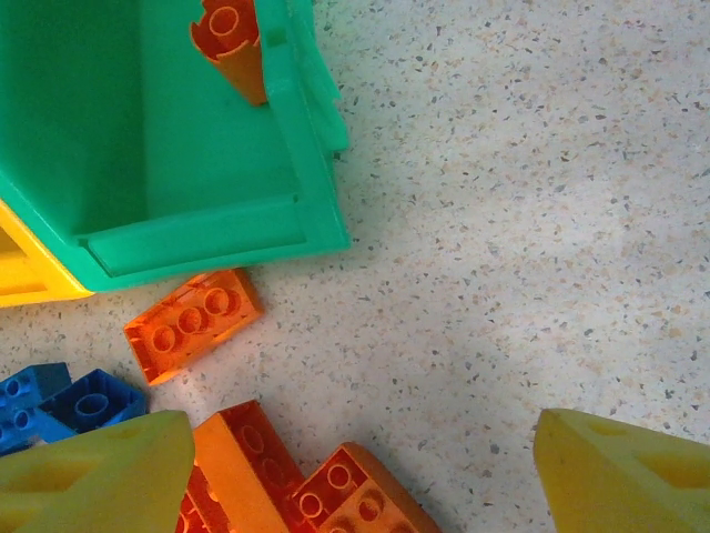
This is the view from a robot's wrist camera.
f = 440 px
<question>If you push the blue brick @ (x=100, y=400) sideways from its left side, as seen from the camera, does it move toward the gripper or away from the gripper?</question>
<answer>Toward the gripper</answer>
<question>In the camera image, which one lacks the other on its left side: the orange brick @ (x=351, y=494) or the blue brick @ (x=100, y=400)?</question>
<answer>The blue brick</answer>
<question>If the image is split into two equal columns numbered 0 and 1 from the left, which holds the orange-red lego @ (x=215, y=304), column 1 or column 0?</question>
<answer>Column 0</answer>
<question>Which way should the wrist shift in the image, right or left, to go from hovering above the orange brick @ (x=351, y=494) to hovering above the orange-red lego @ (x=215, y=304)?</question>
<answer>Left</answer>
